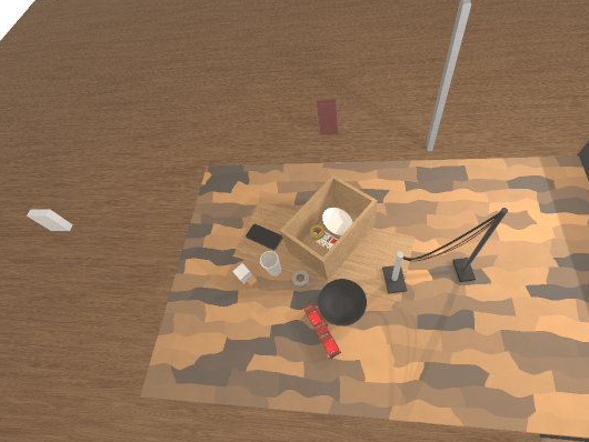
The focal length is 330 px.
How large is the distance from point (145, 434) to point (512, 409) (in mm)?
1863

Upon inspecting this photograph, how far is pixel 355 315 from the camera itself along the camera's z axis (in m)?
1.130

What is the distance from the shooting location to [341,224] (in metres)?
1.257

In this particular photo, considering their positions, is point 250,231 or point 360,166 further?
point 360,166

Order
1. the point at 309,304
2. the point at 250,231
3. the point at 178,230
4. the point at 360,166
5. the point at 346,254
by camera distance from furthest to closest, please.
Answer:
the point at 178,230
the point at 360,166
the point at 250,231
the point at 346,254
the point at 309,304

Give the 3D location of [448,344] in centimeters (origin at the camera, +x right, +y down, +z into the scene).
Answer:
(49.8, 40.1, 104.4)

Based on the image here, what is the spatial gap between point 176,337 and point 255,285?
13.24 inches

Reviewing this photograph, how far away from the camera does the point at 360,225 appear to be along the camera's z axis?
3.883 ft

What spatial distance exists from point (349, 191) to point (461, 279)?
0.501 meters

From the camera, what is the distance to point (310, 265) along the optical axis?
124.3 centimetres

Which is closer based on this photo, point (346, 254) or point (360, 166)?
point (346, 254)

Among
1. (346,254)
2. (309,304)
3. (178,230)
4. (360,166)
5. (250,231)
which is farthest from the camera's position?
(178,230)

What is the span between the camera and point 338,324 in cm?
109.4

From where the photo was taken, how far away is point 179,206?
268.4 cm

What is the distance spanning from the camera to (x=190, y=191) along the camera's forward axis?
274.3cm

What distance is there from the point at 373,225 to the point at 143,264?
183.2 cm

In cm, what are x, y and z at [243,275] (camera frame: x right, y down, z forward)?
(-18.8, 20.6, 124.8)

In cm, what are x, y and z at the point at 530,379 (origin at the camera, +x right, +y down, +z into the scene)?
(71.0, 47.6, 95.4)

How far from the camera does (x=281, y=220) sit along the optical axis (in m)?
1.403

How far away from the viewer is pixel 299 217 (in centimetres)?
121.0

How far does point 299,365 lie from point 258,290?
12.42 inches

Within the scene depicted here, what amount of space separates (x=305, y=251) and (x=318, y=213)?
22.3 centimetres
